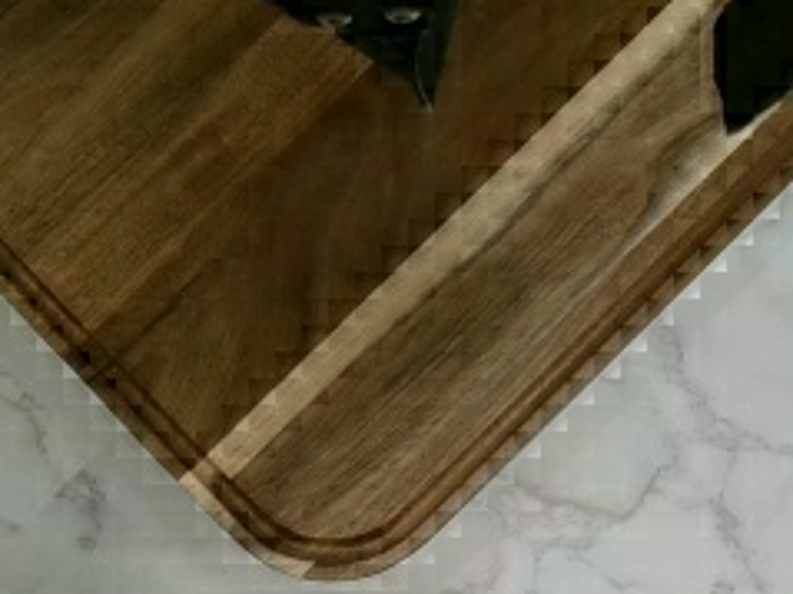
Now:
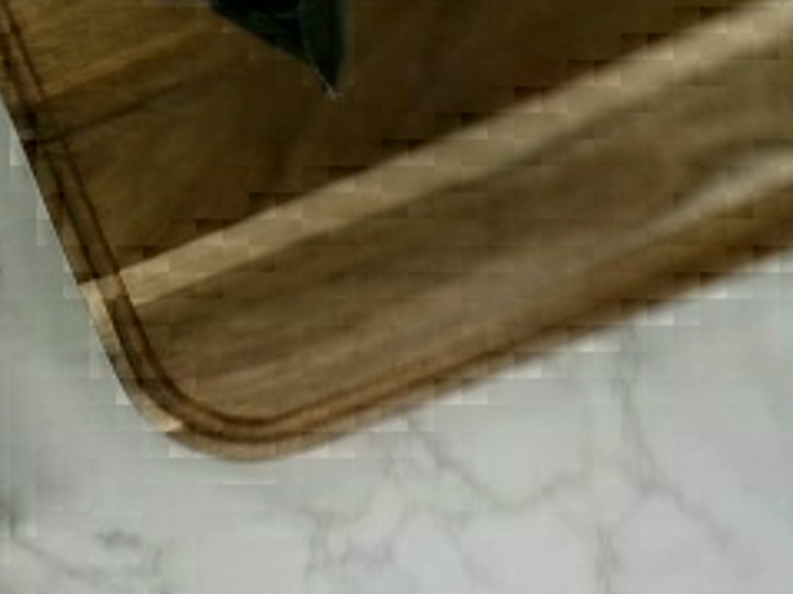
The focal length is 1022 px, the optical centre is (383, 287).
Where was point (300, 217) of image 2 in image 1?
[342, 343]
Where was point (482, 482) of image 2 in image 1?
[591, 504]
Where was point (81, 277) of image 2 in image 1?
[176, 472]
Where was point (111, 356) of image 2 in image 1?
[228, 530]
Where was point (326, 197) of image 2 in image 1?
[361, 313]
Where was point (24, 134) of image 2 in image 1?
[84, 372]
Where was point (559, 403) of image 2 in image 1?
[626, 408]
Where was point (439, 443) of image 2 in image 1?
[538, 484]
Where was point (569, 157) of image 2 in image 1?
[544, 198]
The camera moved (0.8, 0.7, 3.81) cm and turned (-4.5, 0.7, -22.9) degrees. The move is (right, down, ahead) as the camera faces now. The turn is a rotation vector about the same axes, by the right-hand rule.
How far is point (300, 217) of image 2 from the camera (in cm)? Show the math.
Match in image 1: (342, 343)
Lens distortion: small
Without the rotation = (342, 343) rotated by (4.5, -0.7, 22.9) degrees = (327, 242)
Disparity in x = 327 - 300 = 27 px
Pixels from centre = 327 - 383 = -56 px
Depth = (focal length * move right - pixels from centre * move ahead) / disparity = (1022 * 0.8 - (-56) * 3.81) / 27 = (817.6 - (-213.36)) / 27 = 1030.96 / 27 = 38.2 cm
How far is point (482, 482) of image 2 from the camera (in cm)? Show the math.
Match in image 1: (591, 504)
Lens distortion: small
Without the rotation = (591, 504) rotated by (4.5, -0.7, 22.9) degrees = (492, 483)
Disparity in x = 492 - 482 = 10 px
Pixels from centre = 492 - 383 = 109 px
Depth = (focal length * move right - pixels from centre * move ahead) / disparity = (1022 * 0.8 - 109 * 3.81) / 10 = (817.6 - 415.29) / 10 = 402.31 / 10 = 40.2 cm
